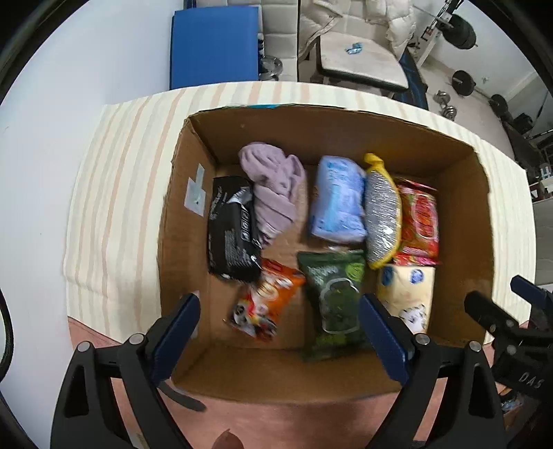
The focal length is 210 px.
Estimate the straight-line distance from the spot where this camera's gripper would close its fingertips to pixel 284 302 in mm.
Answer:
70

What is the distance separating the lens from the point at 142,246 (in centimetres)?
24.7

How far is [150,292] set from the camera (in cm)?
24.0

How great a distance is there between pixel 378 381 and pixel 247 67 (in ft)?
2.476

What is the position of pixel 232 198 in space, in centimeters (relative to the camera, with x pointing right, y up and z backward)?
(-4.8, 3.6, -21.0)

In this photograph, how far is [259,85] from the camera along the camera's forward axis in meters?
0.280

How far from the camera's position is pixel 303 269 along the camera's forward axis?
0.754ft

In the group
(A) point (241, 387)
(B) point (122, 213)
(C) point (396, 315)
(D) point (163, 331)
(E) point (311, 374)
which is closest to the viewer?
(D) point (163, 331)

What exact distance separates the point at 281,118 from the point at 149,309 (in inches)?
11.22

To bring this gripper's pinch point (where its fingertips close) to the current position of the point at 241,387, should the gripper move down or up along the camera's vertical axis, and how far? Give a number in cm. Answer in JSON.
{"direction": "down", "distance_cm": 9.5}

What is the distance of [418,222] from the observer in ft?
0.691

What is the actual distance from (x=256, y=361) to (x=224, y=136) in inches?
9.29

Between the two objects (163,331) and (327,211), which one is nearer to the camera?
(163,331)

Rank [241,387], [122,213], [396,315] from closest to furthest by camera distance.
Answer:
[241,387]
[396,315]
[122,213]

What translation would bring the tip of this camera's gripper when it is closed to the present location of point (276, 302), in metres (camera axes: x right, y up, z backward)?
(-0.003, -0.030, -0.059)

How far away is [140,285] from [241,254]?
0.171 meters

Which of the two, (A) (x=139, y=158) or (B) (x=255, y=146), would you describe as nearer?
(B) (x=255, y=146)

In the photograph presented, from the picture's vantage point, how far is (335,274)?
8.41 inches

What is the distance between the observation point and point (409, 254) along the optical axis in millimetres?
212

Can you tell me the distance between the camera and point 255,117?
0.563 feet

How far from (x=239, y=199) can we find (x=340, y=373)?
0.198m

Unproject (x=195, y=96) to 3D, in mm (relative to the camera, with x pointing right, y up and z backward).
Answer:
(-141, 226, -277)

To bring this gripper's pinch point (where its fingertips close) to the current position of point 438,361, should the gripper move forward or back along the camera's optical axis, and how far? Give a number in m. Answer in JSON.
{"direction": "back", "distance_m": 0.080}

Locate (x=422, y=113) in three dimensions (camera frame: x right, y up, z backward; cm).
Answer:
(26.6, 22.4, -27.9)

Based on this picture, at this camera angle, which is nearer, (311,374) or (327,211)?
(311,374)

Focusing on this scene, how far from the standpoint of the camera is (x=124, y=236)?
24.8 centimetres

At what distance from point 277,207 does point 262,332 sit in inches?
4.82
